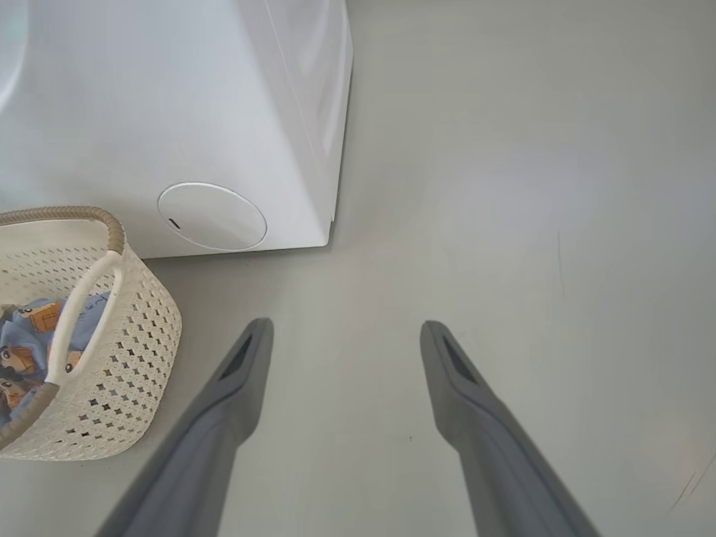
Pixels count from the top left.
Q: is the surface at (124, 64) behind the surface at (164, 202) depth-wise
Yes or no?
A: no
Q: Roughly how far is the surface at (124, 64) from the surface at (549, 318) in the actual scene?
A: approx. 37.3 cm
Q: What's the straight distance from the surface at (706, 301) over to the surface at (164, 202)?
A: approx. 47.7 cm
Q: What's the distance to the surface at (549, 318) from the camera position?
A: approx. 33.2 cm
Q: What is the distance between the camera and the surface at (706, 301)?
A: approx. 31.5 cm
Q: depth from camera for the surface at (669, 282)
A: approx. 32.9 cm
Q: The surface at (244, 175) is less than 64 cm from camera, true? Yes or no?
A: yes
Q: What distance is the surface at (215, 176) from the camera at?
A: approx. 30.9 cm
